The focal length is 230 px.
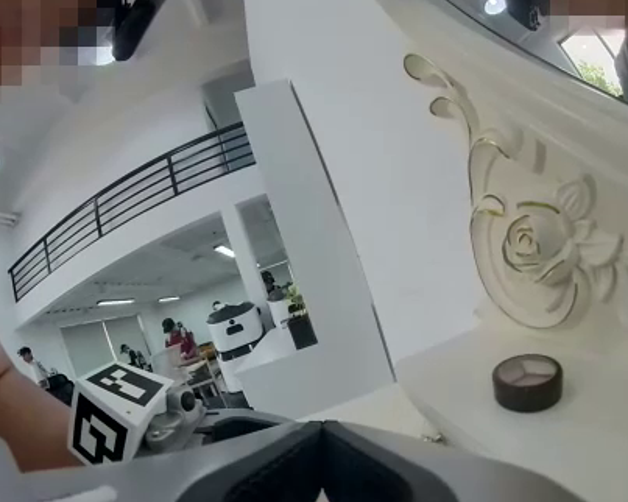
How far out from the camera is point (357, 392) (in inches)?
31.22

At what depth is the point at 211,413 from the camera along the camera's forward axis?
0.178m

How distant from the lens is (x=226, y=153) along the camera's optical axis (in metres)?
3.225

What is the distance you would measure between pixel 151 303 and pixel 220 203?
12.452 feet

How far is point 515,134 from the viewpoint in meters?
0.139

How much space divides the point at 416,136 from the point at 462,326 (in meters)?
0.285

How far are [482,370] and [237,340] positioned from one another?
211.9 cm

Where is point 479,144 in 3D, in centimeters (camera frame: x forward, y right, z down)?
(17.9, 13.9, -9.9)

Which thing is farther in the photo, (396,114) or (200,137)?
(200,137)

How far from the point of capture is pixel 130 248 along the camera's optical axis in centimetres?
293.2

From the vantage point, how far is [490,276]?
20.3 cm

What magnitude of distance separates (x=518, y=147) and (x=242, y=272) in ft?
9.484

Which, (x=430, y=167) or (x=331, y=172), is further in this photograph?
(x=331, y=172)

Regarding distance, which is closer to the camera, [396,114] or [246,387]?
[396,114]

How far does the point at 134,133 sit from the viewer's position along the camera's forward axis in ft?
10.955

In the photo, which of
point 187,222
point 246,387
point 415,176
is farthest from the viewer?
point 187,222

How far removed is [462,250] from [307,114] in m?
0.855

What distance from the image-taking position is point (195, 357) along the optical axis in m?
2.628

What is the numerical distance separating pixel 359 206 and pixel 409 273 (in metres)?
0.286

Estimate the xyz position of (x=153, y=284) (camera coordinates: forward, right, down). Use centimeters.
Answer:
(457.1, -347.7, 58.1)

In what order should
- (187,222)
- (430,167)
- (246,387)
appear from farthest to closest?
(187,222)
(246,387)
(430,167)

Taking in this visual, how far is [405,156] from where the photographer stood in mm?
358

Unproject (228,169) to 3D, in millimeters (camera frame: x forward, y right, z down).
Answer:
(3193, -1160, -1146)
